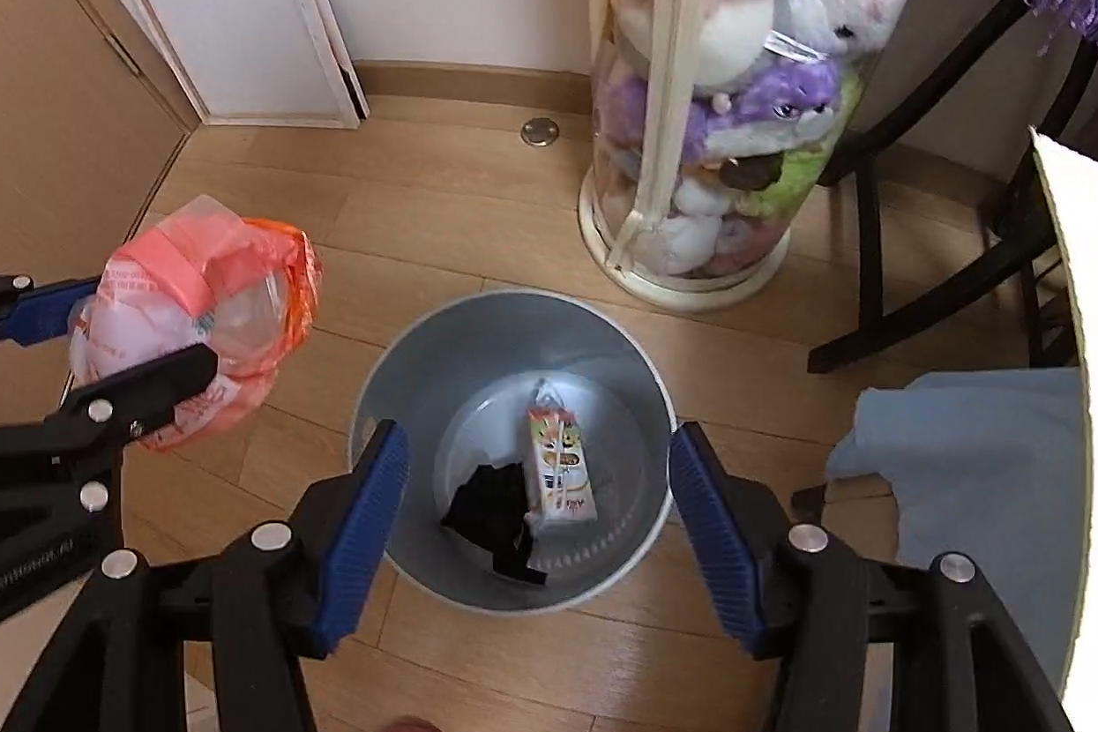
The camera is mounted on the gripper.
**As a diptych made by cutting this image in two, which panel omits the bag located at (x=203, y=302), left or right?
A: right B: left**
A: right

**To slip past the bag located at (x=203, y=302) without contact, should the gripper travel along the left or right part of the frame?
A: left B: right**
B: right

